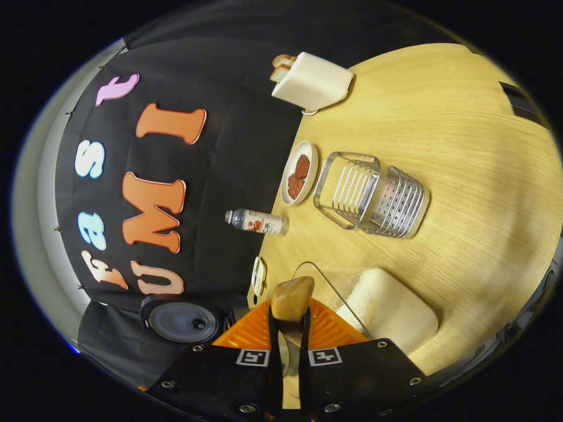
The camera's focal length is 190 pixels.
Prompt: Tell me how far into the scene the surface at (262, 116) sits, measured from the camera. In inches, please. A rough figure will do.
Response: Roughly 25 in

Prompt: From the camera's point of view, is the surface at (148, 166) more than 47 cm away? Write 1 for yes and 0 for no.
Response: 1

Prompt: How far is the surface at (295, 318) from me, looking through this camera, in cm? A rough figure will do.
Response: Roughly 10 cm

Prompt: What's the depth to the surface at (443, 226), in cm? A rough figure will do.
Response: Roughly 14 cm

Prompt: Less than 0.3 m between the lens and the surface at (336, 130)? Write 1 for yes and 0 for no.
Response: 0

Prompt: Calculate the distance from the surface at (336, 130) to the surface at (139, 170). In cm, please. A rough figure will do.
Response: Roughly 74 cm

